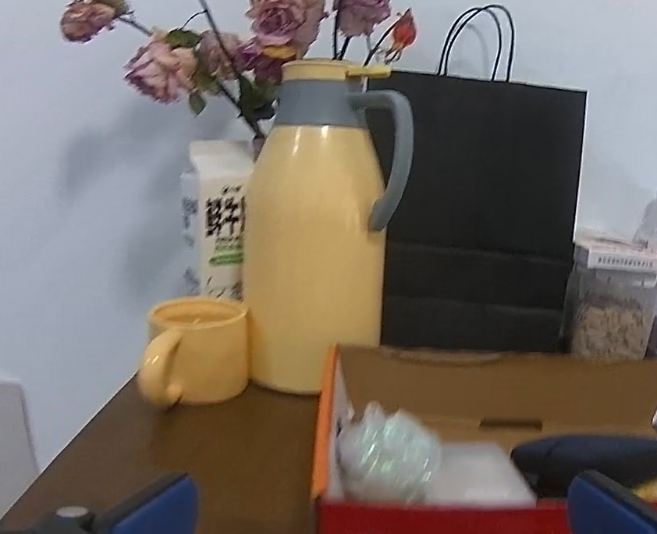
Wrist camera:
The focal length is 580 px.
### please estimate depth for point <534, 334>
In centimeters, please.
66.0 centimeters

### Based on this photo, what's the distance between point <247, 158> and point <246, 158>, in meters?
0.003 meters

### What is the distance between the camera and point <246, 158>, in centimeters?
63.3 centimeters

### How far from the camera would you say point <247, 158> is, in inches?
25.0 inches

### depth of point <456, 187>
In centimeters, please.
65.2 centimeters

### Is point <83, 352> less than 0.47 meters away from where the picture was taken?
No

